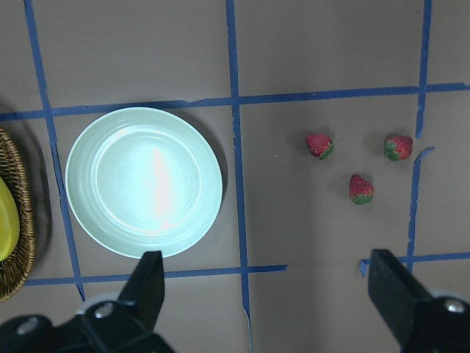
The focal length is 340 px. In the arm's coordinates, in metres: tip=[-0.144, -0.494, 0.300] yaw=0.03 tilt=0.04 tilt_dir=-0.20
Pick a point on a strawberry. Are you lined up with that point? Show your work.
Strawberry: pixel (320, 143)
Where the gripper would land: (246, 156)
Offset right in the picture ≈ 0.092 m
Offset up in the picture ≈ 0.017 m
Picture right, in the arm's axes = (cos(yaw), sin(yaw)) = (cos(0.03), sin(0.03)) = (1.000, 0.030)
Picture up, in the arm's axes = (-sin(yaw), cos(yaw)) = (-0.030, 1.000)
Move = offset right × picture right + offset up × picture up = 0.092 × (1.000, 0.030) + 0.017 × (-0.030, 1.000) = (0.091, 0.020) m
Target = tip + move = (-0.144, -0.494) + (0.091, 0.020) = (-0.053, -0.474) m
Distance to move = √(0.091² + 0.020²) = 0.093 m
Lined up (within 0.02 m)? 0.093 ≥ 0.02, so no
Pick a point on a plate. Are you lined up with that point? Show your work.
Plate: pixel (144, 178)
Where the gripper would land: (246, 156)
Offset right in the picture ≈ -0.135 m
Offset up in the picture ≈ -0.026 m
Picture right, in the arm's axes = (cos(yaw), sin(yaw)) = (cos(0.03), sin(0.03)) = (1.000, 0.030)
Picture up, in the arm's axes = (-sin(yaw), cos(yaw)) = (-0.030, 1.000)
Move = offset right × picture right + offset up × picture up = -0.135 × (1.000, 0.030) + (-0.026) × (-0.030, 1.000) = (-0.134, -0.030) m
Target = tip + move = (-0.144, -0.494) + (-0.134, -0.030) = (-0.278, -0.524) m
Distance to move = √((-0.134)² + (-0.030)²) = 0.137 m
Lined up (within 0.02 m)? 0.137 ≥ 0.02, so no
